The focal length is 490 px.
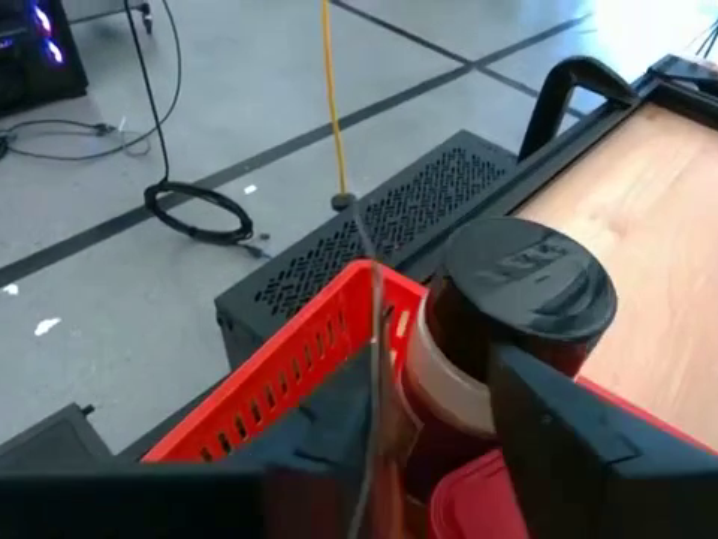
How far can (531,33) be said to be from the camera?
111.72 inches

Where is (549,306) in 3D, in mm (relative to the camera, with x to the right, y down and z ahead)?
(42, 8, 104)

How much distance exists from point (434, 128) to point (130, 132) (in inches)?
46.43

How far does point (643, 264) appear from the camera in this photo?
0.949ft

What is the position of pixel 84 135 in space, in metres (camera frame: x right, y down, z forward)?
(-0.990, -0.484, 1.802)

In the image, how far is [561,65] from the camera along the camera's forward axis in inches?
16.79

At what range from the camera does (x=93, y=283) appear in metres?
1.33

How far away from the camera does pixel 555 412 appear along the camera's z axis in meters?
0.07

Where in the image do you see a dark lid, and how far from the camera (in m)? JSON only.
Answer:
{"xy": [525, 292], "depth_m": 0.106}

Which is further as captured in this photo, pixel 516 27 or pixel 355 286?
pixel 516 27

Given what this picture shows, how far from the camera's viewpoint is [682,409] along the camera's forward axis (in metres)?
0.22

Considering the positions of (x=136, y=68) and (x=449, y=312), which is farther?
(x=136, y=68)

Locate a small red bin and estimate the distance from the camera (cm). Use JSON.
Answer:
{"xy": [296, 372], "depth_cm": 17.1}

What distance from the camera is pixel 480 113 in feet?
7.01

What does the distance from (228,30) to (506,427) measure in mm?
2820

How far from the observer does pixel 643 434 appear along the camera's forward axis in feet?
0.20

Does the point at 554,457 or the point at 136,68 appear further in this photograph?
the point at 136,68

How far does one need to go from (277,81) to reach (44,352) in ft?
4.92

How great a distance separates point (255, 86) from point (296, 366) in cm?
218.7
